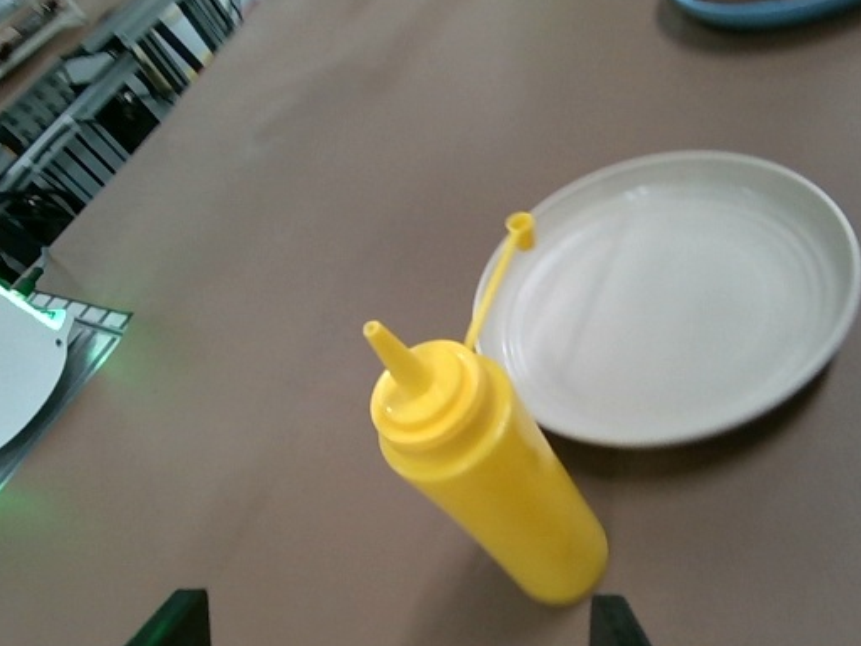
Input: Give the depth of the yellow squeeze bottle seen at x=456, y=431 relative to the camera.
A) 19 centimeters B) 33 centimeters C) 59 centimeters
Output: A) 19 centimeters
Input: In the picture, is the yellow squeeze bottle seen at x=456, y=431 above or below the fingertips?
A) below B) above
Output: B) above
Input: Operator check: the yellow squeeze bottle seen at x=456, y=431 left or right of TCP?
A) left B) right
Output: B) right
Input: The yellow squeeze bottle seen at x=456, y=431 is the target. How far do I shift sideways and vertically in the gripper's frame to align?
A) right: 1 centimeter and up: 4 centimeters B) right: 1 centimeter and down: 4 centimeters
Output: A) right: 1 centimeter and up: 4 centimeters
